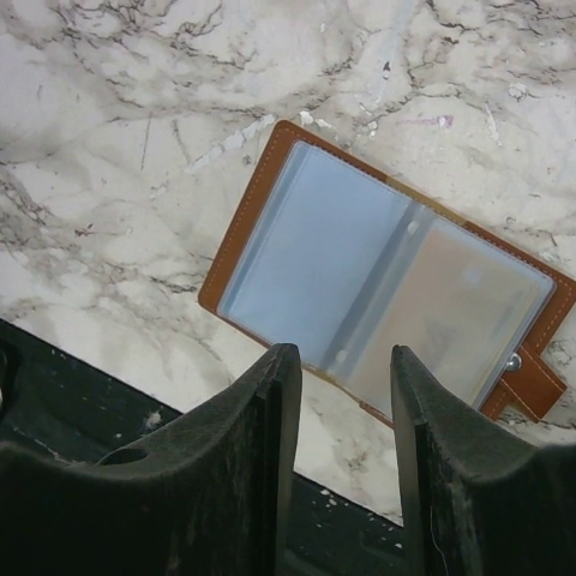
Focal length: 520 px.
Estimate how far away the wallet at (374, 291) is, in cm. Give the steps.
Real size ~ 17.2 cm
Edges: (235, 213), (559, 395)
Size in pixels = sqrt((559 - 235)**2 + (395 - 213)**2) = 372 px
Depth = focal length * real size / size in pixels = 520 * 17.2 / 372 = 24.0 cm
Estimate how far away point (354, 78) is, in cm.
25.0
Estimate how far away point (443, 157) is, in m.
0.241
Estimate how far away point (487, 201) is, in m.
0.236
